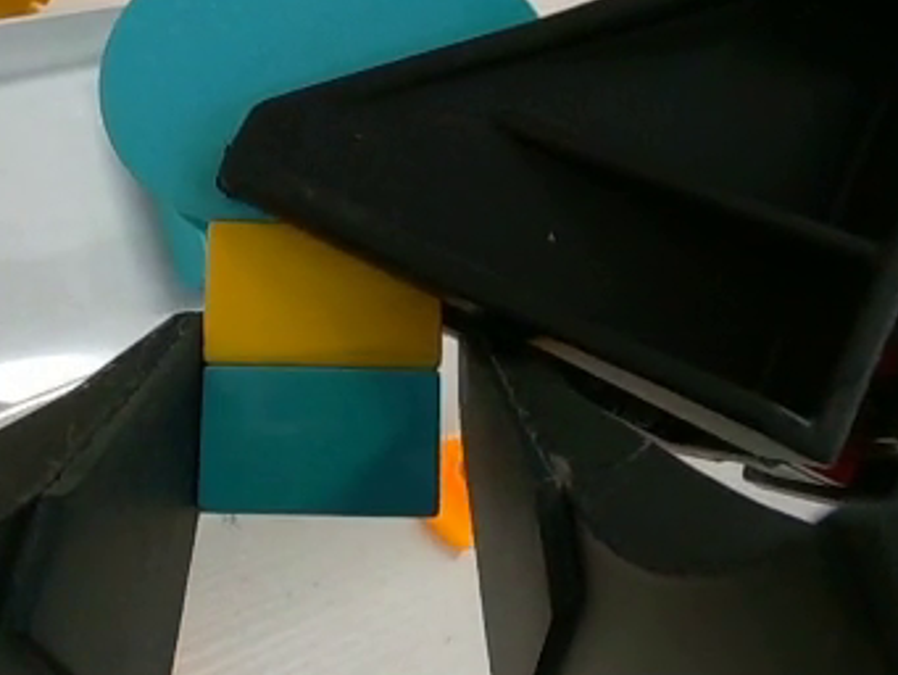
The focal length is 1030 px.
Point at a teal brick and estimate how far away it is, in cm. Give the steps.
Pixel: (298, 439)
Edge pixels: (318, 512), (321, 370)
Size in pixels = √((321 - 318)² + (512 - 370)²) = 142 px
True size ≈ 1.9 cm
Distance = focal length × true size / size in pixels = 1030 × 1.9 / 142 = 13.8 cm
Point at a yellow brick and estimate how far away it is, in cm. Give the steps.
Pixel: (293, 301)
Edge pixels: (206, 291), (435, 300)
Size in pixels = √((435 - 206)² + (300 - 291)²) = 229 px
True size ≈ 3.1 cm
Distance = focal length × true size / size in pixels = 1030 × 3.1 / 229 = 13.9 cm
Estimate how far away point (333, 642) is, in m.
0.30
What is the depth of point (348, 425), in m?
0.14
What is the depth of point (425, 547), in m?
0.34
